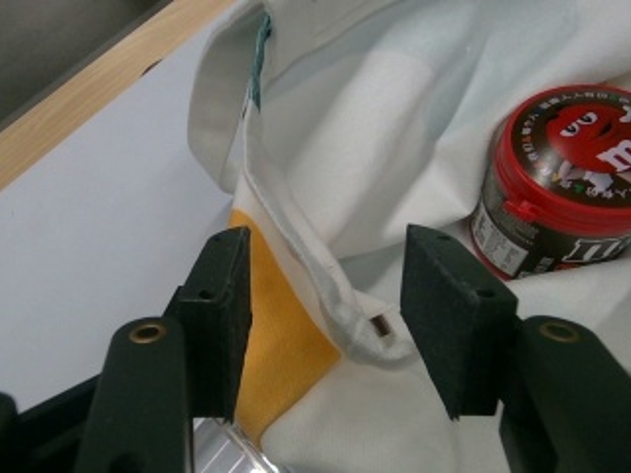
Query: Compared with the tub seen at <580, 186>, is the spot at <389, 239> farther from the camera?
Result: yes
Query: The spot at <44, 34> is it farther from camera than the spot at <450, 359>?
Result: yes
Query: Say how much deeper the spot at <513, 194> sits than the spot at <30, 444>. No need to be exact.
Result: 5in
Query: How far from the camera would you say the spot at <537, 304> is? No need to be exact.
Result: 7in
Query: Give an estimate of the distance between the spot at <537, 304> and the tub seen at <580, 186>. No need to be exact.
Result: 2in
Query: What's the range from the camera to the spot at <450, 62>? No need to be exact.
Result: 8in
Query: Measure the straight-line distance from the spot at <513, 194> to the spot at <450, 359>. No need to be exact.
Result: 4in
